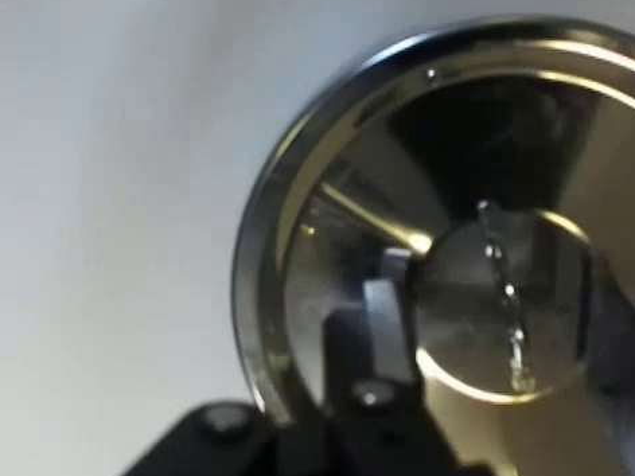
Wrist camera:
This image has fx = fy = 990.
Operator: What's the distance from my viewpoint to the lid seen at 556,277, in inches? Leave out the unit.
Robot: 7
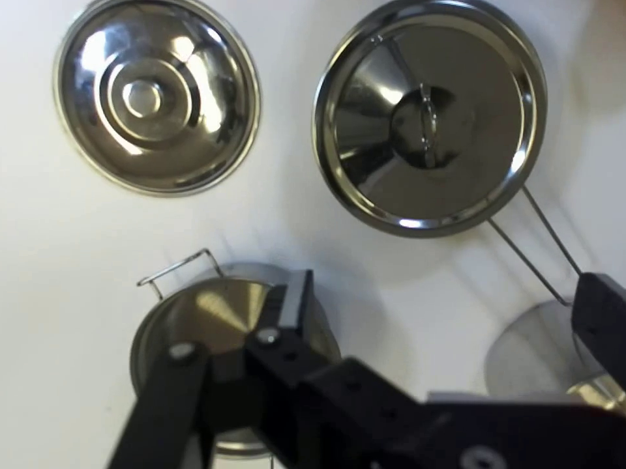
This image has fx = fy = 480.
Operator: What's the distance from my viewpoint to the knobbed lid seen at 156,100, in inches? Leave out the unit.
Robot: 9
